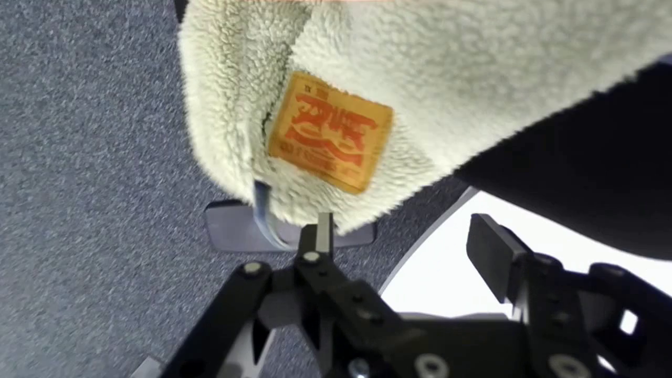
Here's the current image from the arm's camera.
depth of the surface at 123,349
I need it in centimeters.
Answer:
roughly 163.7 cm
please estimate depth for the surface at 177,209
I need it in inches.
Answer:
roughly 53.2 in
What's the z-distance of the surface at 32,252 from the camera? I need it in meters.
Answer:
roughly 1.554 m
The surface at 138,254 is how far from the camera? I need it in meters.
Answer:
roughly 1.452 m
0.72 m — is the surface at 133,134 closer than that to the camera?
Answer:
no
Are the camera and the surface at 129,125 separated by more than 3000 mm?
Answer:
no
